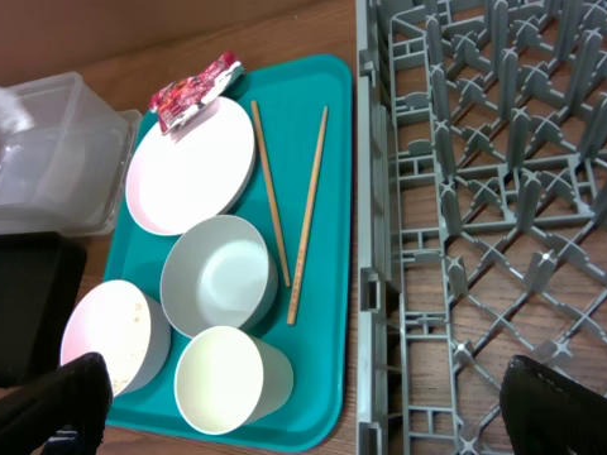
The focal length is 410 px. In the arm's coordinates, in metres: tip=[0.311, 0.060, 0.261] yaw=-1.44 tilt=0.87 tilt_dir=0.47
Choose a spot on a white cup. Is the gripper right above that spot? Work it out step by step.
White cup: at (233, 372)
Spot straight below the gripper: (427, 385)
Error right in the image: about -0.133 m
Error up in the image: about 0.008 m
Image right, in the arm's axes = (cos(yaw), sin(yaw)) = (cos(-1.44), sin(-1.44)) = (0.130, -0.991)
Image up, in the arm's axes = (-sin(yaw), cos(yaw)) = (0.991, 0.130)
Move = error right * image right + error up * image up = -0.133 * (0.130, -0.991) + 0.008 * (0.991, 0.130) = (-0.009, 0.133) m
Target = tip + move = (0.311, 0.060) + (-0.009, 0.133) = (0.302, 0.193) m
Distance to move = sqrt((-0.009)^2 + 0.133^2) = 0.133 m
Lined up (within 0.02 m)? 0.133 >= 0.02, so no
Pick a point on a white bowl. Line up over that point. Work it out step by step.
White bowl: at (118, 327)
Spot straight below the gripper: (427, 385)
Error right in the image: about -0.325 m
Error up in the image: about 0.059 m
Image right, in the arm's axes = (cos(yaw), sin(yaw)) = (cos(-1.44), sin(-1.44)) = (0.130, -0.991)
Image up, in the arm's axes = (-sin(yaw), cos(yaw)) = (0.991, 0.130)
Move = error right * image right + error up * image up = -0.325 * (0.130, -0.991) + 0.059 * (0.991, 0.130) = (0.016, 0.330) m
Target = tip + move = (0.311, 0.060) + (0.016, 0.330) = (0.327, 0.390) m
Distance to move = sqrt(0.016^2 + 0.330^2) = 0.330 m
Lined up to begin with (within 0.02 m)? 0.330 >= 0.02, so no
